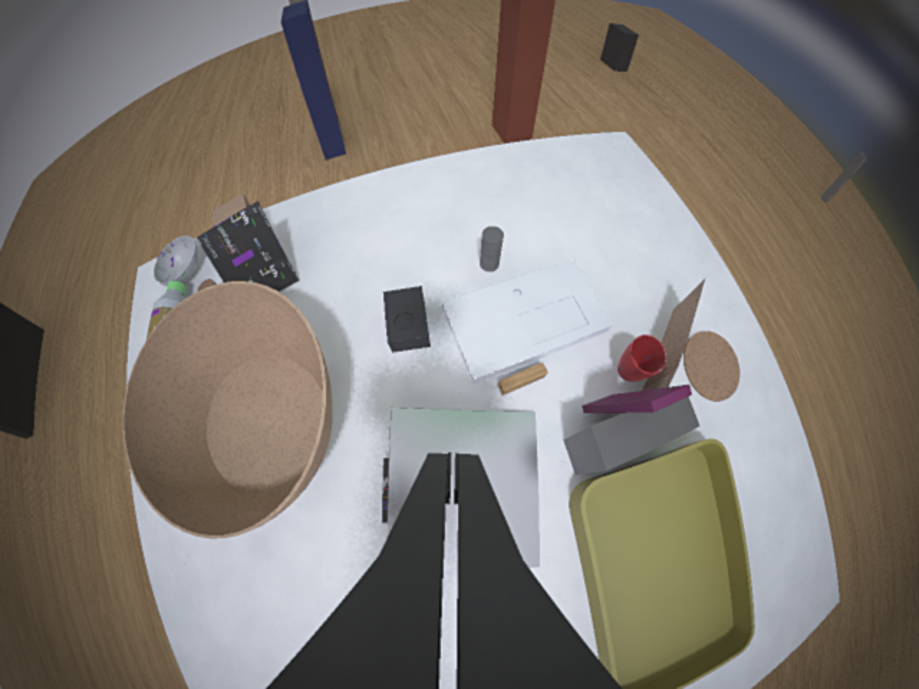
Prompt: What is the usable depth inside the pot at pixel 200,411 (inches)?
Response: 4.6

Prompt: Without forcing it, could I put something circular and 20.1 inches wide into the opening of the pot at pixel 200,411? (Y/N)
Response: N

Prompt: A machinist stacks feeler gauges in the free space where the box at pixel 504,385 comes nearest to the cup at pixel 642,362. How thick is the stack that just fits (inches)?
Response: 3.4

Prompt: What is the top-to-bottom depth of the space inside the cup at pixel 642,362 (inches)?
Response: 2.0

